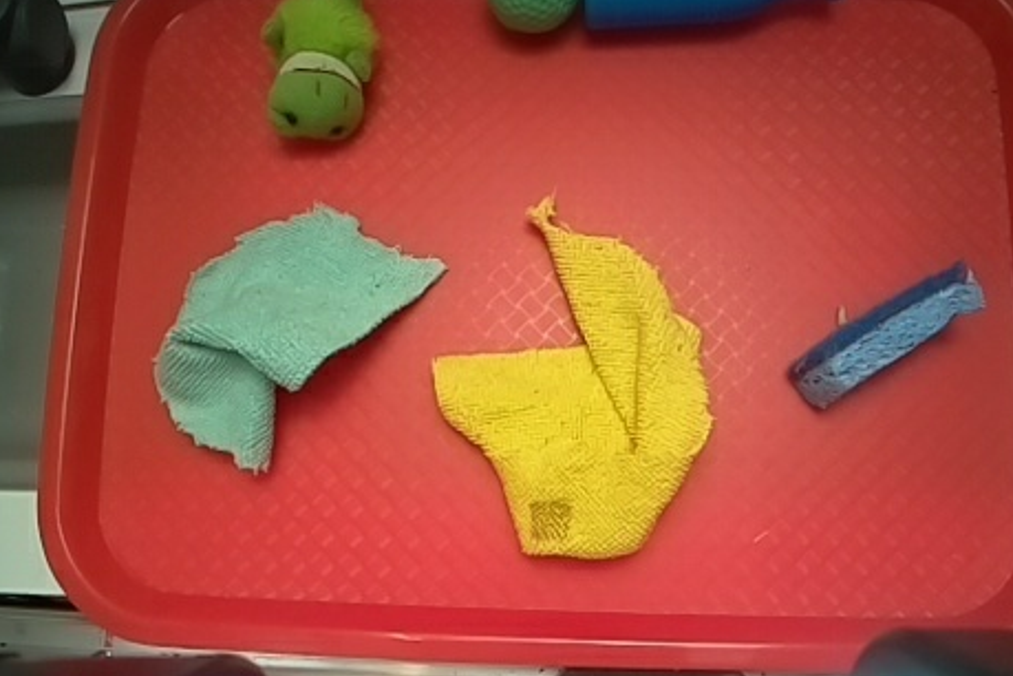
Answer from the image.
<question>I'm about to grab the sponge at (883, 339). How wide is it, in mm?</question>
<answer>22 mm</answer>
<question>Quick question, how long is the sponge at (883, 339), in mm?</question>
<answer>74 mm</answer>
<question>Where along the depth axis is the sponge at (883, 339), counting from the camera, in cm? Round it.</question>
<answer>26 cm</answer>
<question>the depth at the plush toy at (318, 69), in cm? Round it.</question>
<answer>28 cm</answer>
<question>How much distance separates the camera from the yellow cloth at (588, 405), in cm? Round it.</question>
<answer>28 cm</answer>
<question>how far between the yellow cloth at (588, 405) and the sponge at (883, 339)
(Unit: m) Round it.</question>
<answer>0.11 m</answer>
